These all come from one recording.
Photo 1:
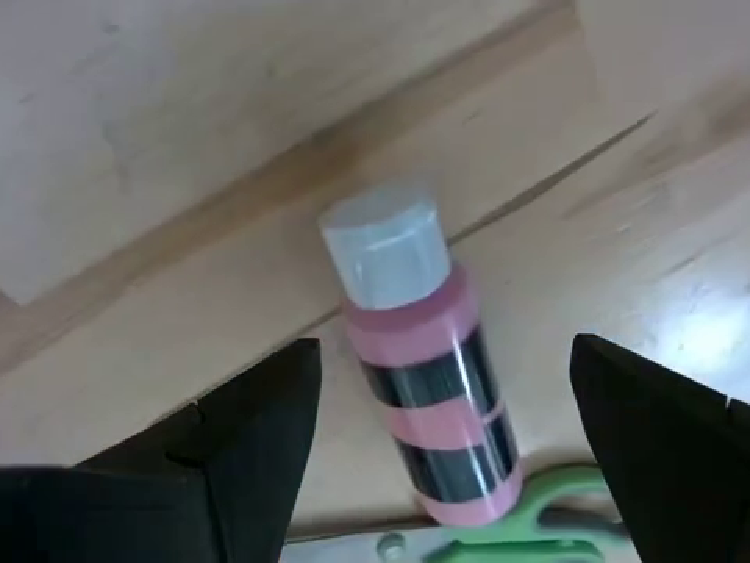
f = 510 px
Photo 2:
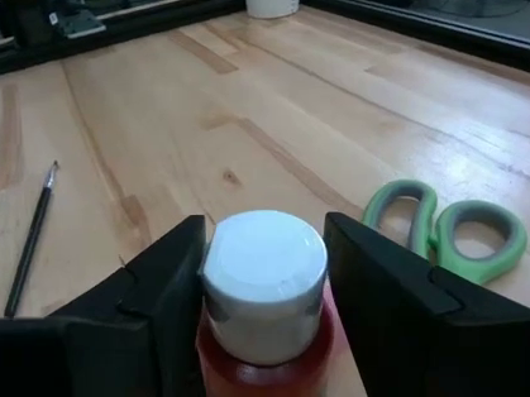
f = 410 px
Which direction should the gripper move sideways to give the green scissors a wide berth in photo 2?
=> Left.
